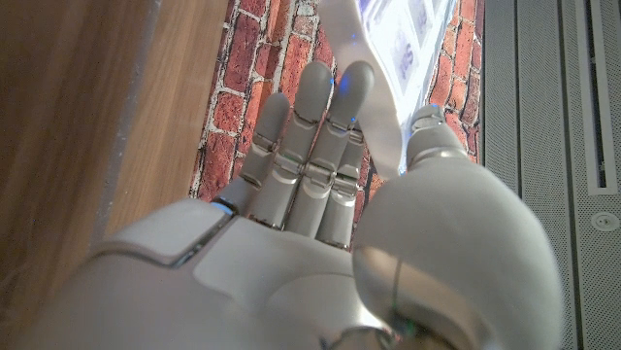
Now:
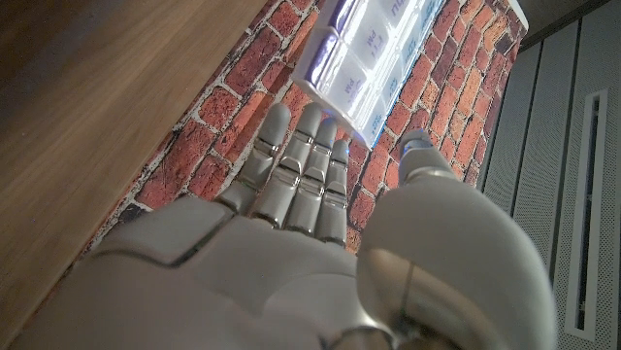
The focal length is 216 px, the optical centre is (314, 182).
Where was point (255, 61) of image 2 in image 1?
[243, 53]
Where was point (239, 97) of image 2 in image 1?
[242, 95]
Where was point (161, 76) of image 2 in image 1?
[183, 103]
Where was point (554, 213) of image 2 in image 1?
[560, 89]
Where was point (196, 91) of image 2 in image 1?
[205, 105]
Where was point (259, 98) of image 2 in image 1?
[259, 88]
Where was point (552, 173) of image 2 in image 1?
[551, 50]
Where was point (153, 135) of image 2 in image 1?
[189, 159]
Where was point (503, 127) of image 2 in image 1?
[490, 21]
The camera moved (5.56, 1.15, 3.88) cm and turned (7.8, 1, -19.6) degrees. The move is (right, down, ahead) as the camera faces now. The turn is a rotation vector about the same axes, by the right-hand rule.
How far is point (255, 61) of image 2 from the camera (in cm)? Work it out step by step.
In image 1: (243, 53)
Lens distortion: small, but non-square pixels can throw off triangulation
Estimated depth ≈ 52.5 cm
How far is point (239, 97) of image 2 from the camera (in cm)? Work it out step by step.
In image 1: (242, 95)
Lens distortion: small, but non-square pixels can throw off triangulation
Estimated depth ≈ 50.4 cm
